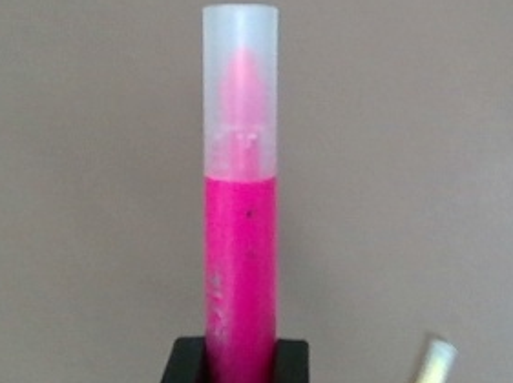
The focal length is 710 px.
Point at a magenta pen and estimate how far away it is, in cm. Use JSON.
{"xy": [240, 61], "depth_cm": 13.8}
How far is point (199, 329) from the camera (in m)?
0.468
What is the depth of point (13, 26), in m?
0.413
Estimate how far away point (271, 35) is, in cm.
14.1
